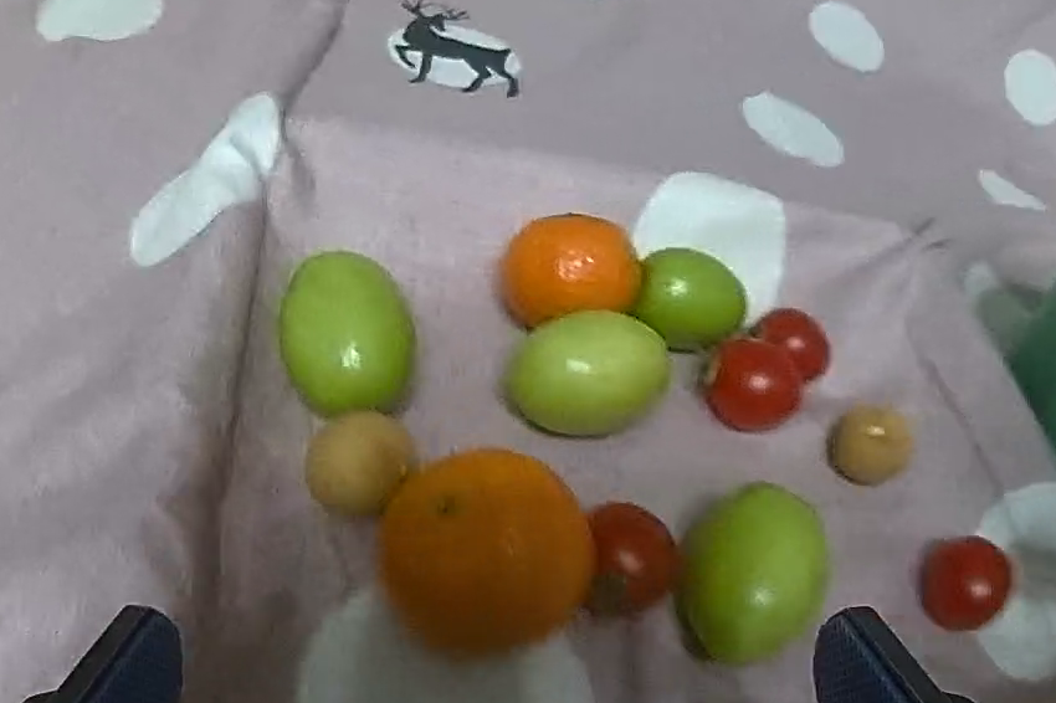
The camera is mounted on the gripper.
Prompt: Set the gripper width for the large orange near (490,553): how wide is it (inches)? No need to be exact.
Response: Approx. 2 inches.

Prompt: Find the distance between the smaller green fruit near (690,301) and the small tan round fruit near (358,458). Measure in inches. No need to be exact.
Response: Approx. 5 inches.

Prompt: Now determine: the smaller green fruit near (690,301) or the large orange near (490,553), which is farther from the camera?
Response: The smaller green fruit.

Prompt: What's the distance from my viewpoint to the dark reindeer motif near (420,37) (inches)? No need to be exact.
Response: Approx. 14 inches.

